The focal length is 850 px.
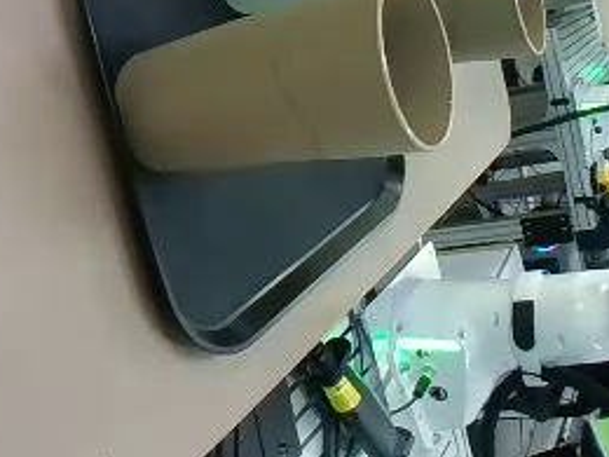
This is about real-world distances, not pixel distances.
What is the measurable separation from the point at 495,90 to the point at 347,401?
44.1 centimetres

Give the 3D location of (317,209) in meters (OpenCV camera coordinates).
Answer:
(0.009, -0.013, 0.601)

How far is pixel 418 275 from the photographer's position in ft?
3.47

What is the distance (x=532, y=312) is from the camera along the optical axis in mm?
939

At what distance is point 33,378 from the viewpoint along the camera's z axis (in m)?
0.37

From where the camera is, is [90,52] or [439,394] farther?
[439,394]

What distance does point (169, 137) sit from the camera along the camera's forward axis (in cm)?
41.0

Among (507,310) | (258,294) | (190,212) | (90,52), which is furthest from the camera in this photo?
(507,310)

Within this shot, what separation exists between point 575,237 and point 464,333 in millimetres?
1512

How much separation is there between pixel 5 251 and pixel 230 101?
122mm

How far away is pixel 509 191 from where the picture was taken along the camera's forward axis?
2708mm

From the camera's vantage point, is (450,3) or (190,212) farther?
(450,3)

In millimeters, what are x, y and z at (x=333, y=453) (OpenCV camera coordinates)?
(28, 233, 856)

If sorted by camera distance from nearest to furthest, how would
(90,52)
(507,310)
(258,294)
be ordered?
(90,52), (258,294), (507,310)

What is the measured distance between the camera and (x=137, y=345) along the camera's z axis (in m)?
0.43

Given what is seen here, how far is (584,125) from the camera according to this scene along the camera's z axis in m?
2.31

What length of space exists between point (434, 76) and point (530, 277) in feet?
2.00

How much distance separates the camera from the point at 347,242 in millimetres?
615

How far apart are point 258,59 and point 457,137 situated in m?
0.54

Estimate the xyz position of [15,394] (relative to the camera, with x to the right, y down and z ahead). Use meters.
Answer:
(-0.127, 0.075, 0.355)

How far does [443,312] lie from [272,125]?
2.147 ft

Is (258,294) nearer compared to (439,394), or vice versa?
(258,294)

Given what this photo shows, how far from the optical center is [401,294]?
1015 millimetres
